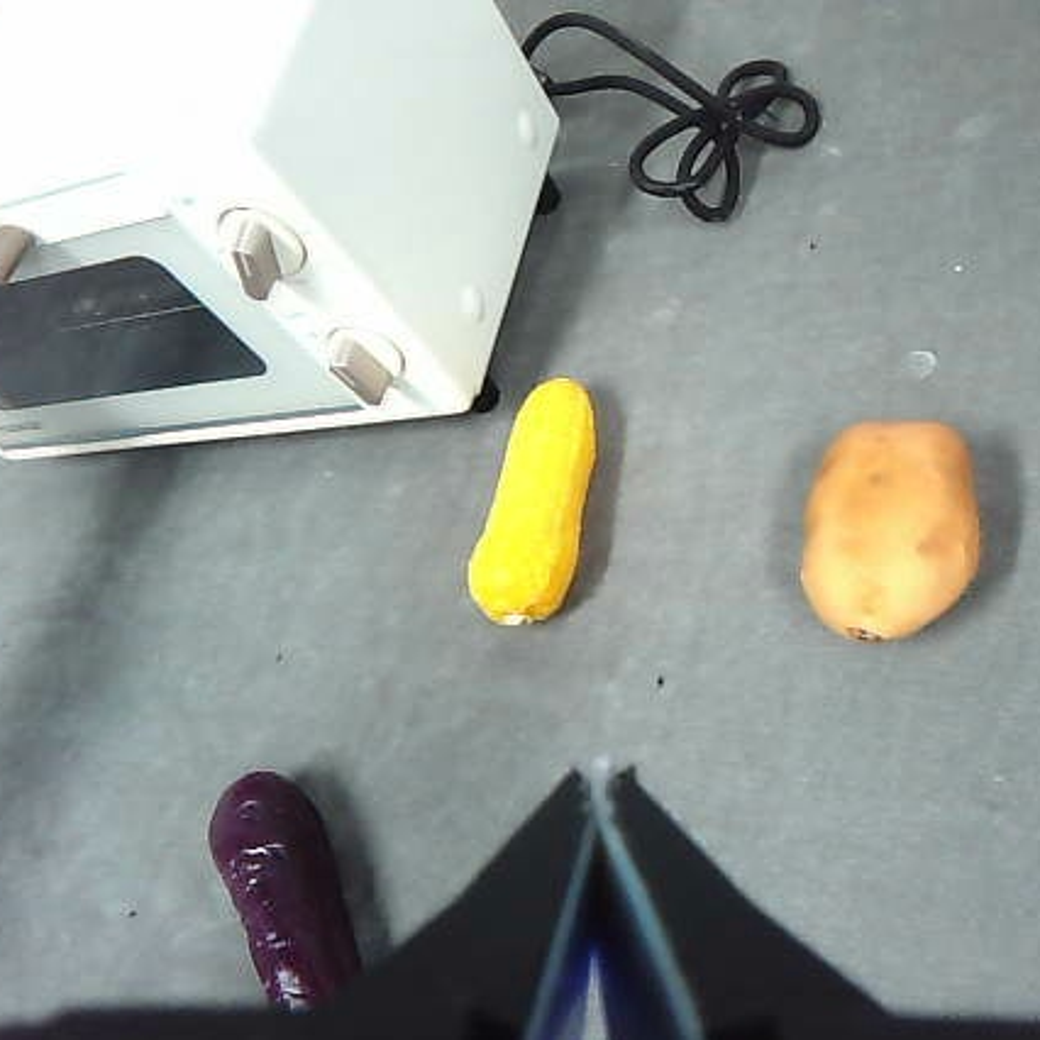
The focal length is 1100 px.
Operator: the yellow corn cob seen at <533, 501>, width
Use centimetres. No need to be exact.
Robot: around 4 centimetres
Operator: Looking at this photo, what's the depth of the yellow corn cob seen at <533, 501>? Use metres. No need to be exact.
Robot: around 0.49 metres
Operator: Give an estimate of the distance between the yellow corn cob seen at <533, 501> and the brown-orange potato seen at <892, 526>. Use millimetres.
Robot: around 168 millimetres
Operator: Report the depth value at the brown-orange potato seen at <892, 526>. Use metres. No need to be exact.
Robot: around 0.39 metres
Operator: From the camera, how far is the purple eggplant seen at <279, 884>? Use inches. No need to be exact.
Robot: around 18 inches
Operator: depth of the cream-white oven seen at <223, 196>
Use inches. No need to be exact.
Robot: around 17 inches
